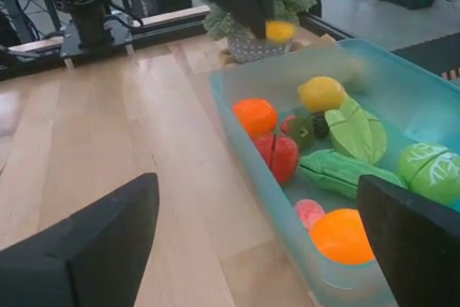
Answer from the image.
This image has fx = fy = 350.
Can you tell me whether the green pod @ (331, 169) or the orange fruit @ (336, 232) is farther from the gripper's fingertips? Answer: The green pod
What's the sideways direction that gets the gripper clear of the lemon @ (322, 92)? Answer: Left
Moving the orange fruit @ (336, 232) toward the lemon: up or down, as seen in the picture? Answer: Up
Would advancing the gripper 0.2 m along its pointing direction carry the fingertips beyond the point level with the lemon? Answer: No
